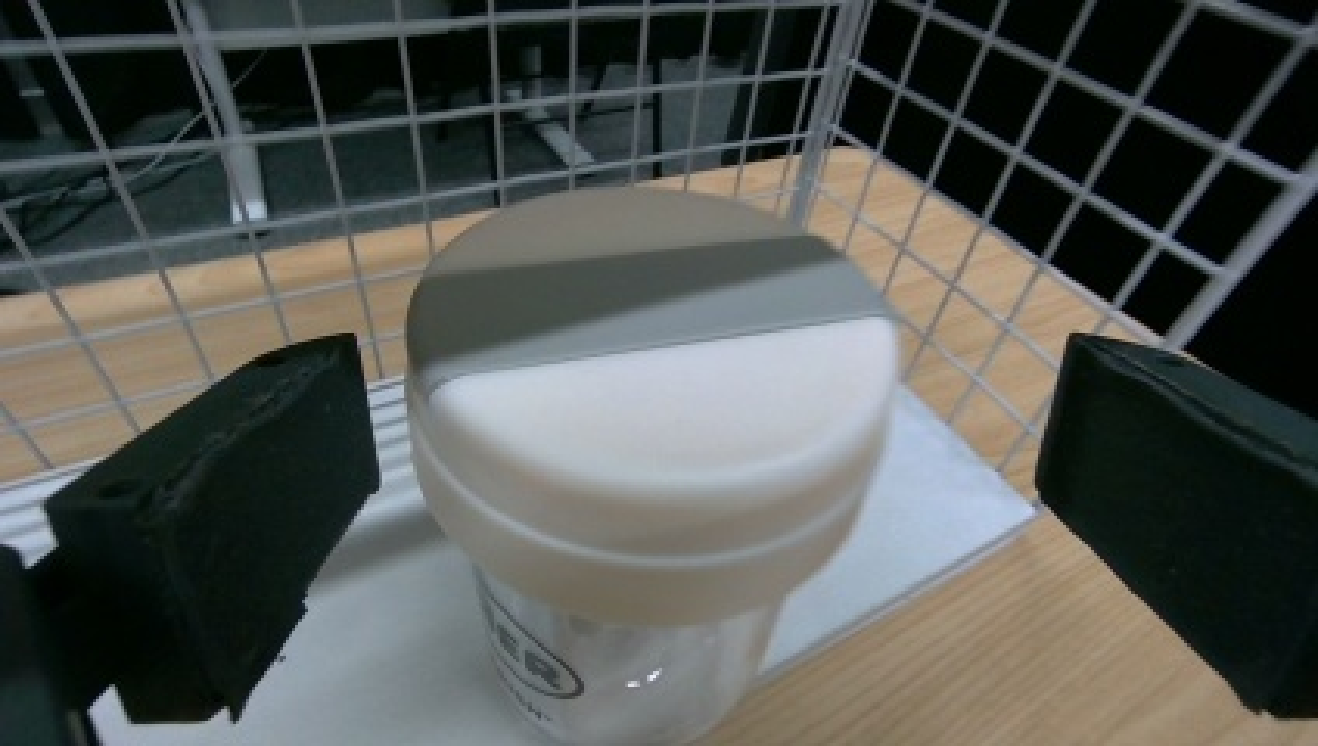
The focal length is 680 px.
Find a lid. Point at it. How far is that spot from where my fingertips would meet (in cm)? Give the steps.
Where the fingertips would meet: at (719, 385), depth ≈ 11.2 cm
Lid: at (651, 337), depth ≈ 9.9 cm
Forward = object depth - fingertip depth = 9.9 - 11.2 = -1.3 cm
Right of the fingertips ≈ -1.1 cm
Down from the fingertips ≈ -0.7 cm
Straight-line distance = sqrt(forward^2 + right^2 + down^2) = sqrt((-1.3)^2 + (-1.1)^2 + (-0.7)^2) = 1.8 cm
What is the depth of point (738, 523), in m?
0.086
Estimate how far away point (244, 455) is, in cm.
6.5
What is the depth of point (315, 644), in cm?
17.6
